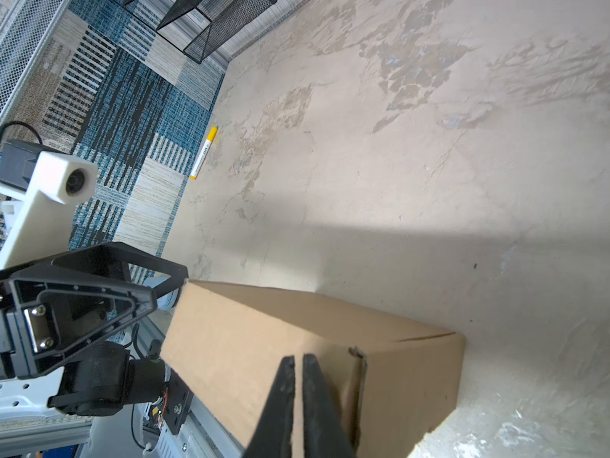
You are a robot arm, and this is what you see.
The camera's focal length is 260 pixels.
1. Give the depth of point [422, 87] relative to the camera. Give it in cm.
29.5 cm
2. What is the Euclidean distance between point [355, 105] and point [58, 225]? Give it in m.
0.352 m
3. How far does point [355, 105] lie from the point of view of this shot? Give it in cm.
35.9 cm
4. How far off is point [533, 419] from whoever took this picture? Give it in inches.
6.6 in
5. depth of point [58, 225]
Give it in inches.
8.2 in
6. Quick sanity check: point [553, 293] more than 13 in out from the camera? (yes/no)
no
